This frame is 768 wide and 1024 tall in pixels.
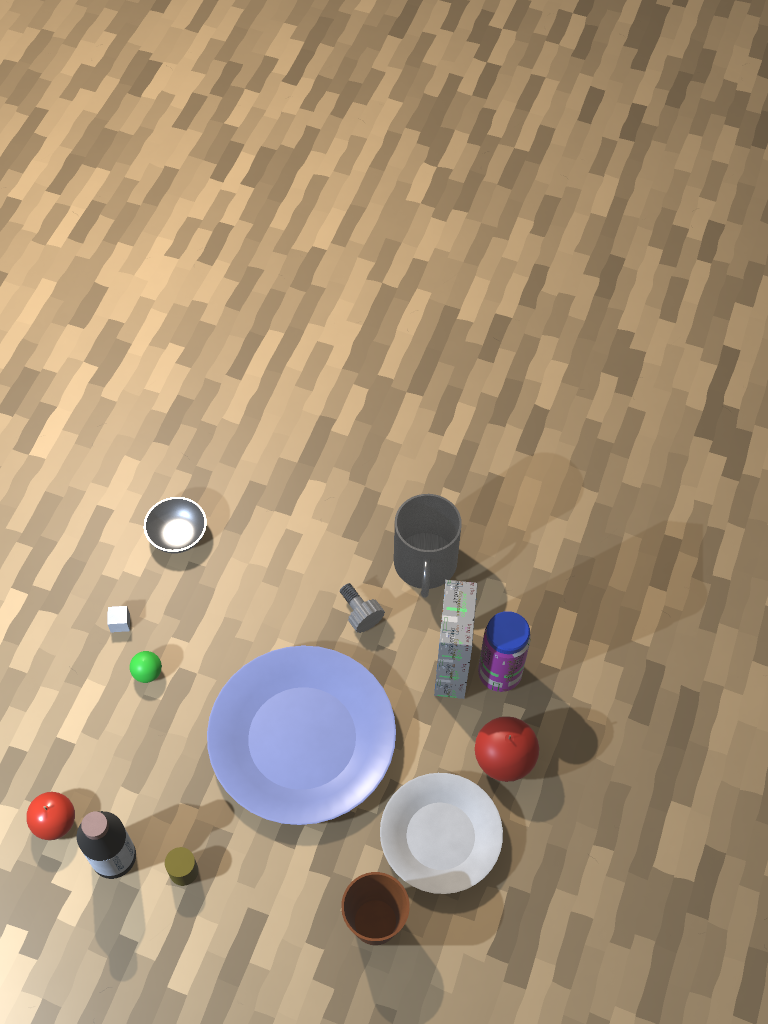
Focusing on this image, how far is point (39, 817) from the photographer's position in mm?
1696

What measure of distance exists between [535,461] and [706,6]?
41.58 inches

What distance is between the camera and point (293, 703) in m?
1.83

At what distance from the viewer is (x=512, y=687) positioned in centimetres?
183.1

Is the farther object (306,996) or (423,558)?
(423,558)

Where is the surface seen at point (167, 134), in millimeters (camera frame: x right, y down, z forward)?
(-373, -650, 2346)

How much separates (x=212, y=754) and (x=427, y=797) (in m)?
0.28

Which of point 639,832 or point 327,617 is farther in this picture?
point 327,617

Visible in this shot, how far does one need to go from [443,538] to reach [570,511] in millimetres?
192

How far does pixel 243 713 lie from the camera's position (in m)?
1.81

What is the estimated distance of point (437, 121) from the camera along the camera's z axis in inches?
93.13

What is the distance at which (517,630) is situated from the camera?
1.73 metres

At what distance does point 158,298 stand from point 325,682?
0.72 meters

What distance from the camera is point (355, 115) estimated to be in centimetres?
237.1

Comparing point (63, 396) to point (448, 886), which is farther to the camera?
point (63, 396)

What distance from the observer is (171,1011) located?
5.361ft

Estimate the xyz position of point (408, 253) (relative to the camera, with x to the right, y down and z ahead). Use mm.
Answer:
(40, -421, 2218)
